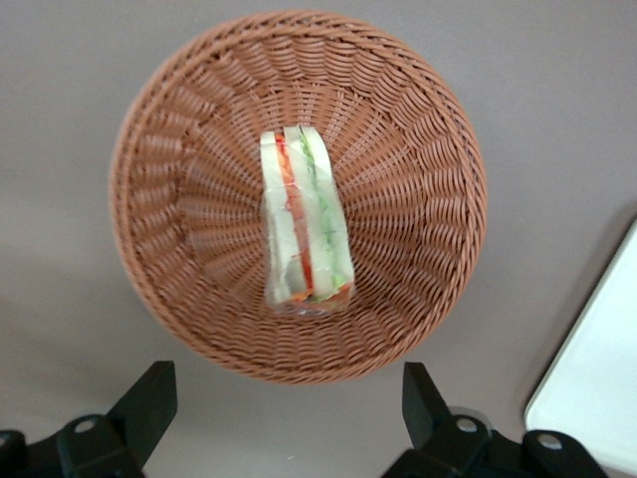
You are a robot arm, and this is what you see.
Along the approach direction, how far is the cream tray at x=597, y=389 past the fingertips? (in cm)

About 20.0 centimetres, forward only.

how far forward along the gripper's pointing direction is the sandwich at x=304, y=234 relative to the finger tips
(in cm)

It's 9.4 centimetres.

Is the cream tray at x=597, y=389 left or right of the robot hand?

Right, that's it.

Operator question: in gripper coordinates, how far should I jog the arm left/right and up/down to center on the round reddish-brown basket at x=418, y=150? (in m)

Move 0.094 metres to the right and 0.102 metres up.

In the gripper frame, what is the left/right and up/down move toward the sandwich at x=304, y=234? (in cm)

To line the gripper up with the sandwich at x=304, y=234 in its own frame, it should move 0.2 centimetres to the right and 4.4 centimetres up.

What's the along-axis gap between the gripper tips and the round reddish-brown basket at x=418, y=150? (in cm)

17.5 centimetres.

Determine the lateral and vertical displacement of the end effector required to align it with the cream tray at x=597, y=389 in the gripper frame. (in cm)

In the gripper's own frame, pointing the fingers straight at the cream tray at x=597, y=389 calls for a shift of 29.0 centimetres to the right and 12.8 centimetres down.

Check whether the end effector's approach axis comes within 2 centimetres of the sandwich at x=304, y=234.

Nope.

